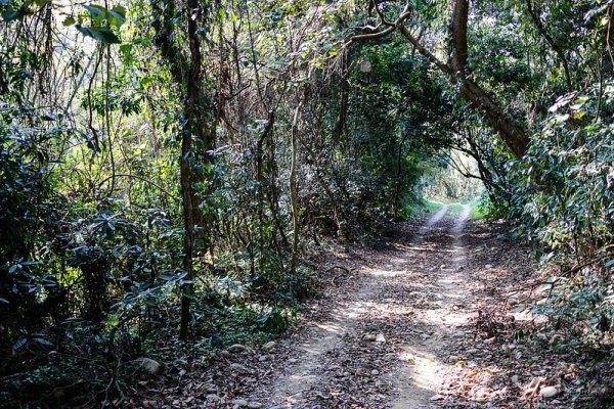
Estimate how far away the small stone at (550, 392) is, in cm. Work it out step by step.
Opposite edges: (539, 392), (558, 392)
Actual span ≈ 16.0 cm
Apparent span = 558 − 539 = 19 px
Focal length ≈ 440 px
Depth = focal length × actual span / apparent span = 440 × 16.0 / 19 = 370.5 cm
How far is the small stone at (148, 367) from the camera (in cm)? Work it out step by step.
Opposite edges: (136, 360), (159, 371)
Actual span ≈ 26.1 cm
Apparent span = √((159 − 136)² + (371 − 360)²) = 25 px
Depth = focal length × actual span / apparent span = 440 × 26.1 / 25 = 459.4 cm
